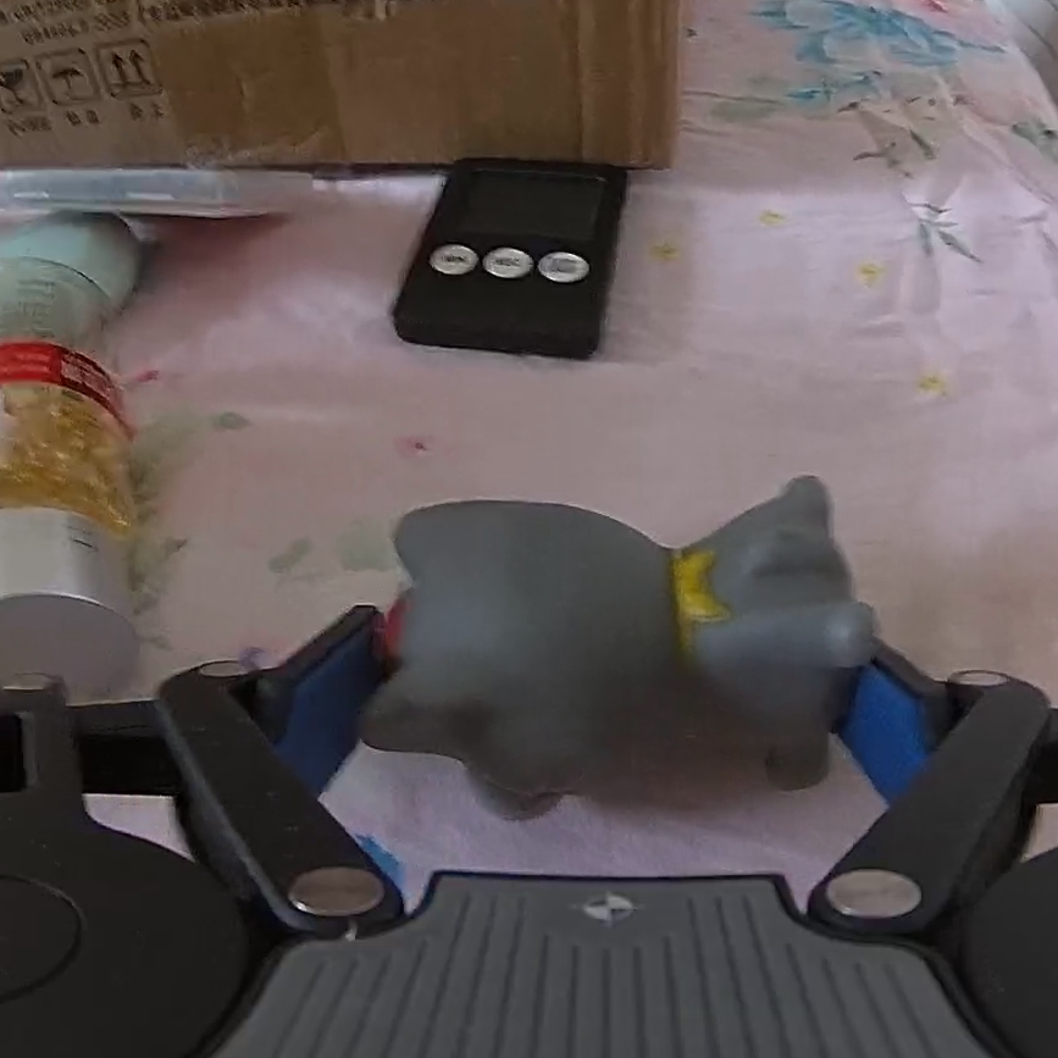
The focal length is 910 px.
farther from lens, the grey toy near (547, 630) or the black timer near (519, 244): the black timer
required jaw opening for the black timer near (519, 244): 51 mm
viewer distance to the cardboard box near (519, 29): 224 mm
